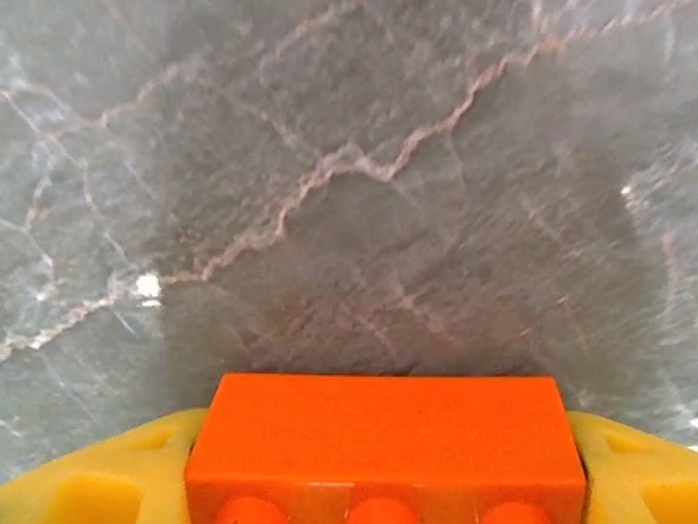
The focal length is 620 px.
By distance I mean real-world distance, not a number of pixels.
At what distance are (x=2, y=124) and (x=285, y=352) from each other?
4.8cm

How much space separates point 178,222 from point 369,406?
0.116ft

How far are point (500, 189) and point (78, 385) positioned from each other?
0.229 ft

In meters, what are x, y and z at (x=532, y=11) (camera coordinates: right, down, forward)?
(0.021, -0.029, 0.069)

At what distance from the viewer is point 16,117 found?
0.080 meters

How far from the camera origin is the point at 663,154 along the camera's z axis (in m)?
0.075

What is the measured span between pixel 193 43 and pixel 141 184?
0.020 meters

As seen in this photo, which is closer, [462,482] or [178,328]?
[462,482]

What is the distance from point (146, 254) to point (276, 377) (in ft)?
0.082

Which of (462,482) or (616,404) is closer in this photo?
(462,482)

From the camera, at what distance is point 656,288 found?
8.4cm

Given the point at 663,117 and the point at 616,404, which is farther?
the point at 616,404

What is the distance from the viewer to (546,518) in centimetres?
7.3

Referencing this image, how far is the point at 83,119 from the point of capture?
7.9 centimetres

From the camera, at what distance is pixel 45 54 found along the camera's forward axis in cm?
7.6

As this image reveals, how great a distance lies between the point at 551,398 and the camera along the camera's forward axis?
0.273 ft

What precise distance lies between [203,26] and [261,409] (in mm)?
49

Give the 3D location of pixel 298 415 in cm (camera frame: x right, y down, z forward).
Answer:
(-0.6, 2.0, 8.2)

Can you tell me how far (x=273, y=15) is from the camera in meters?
0.071

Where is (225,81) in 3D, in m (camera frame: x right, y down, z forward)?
(-0.015, -0.022, 0.076)

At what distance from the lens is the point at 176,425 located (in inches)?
3.47
